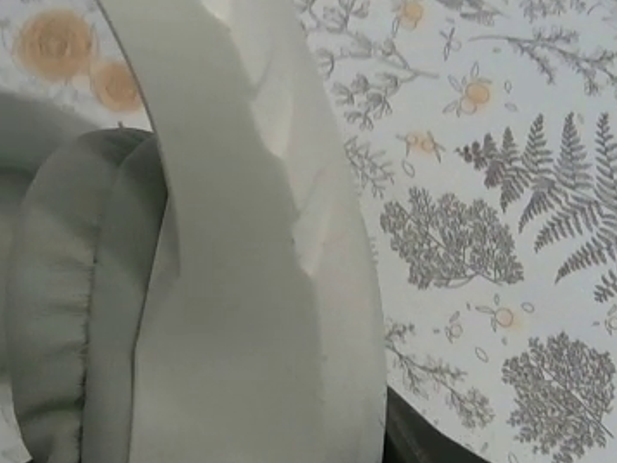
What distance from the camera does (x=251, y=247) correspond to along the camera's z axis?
73 millimetres

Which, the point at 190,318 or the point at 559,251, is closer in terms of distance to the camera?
the point at 190,318

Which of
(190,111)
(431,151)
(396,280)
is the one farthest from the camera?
(431,151)

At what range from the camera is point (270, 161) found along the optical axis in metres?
0.071

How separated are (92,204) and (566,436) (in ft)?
0.966

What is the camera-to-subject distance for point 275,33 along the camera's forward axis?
74mm

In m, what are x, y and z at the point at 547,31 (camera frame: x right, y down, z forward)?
(0.131, -0.109, 0.396)

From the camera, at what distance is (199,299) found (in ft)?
0.245

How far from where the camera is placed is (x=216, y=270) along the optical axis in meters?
0.074

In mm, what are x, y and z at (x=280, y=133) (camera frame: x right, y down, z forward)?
(-3, -10, 72)

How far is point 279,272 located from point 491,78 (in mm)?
334

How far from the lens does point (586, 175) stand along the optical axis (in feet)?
1.211

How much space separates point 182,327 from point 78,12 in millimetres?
323

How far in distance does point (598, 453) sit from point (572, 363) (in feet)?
0.143

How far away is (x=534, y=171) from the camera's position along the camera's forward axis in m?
0.365

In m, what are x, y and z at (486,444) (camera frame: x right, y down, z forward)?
(0.082, 0.099, 0.311)

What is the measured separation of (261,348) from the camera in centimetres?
7.5

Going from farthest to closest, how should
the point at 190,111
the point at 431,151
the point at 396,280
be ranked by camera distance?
the point at 431,151
the point at 396,280
the point at 190,111

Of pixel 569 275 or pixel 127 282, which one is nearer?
pixel 127 282

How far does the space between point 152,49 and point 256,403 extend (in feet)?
0.129

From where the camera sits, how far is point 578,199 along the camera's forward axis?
363mm
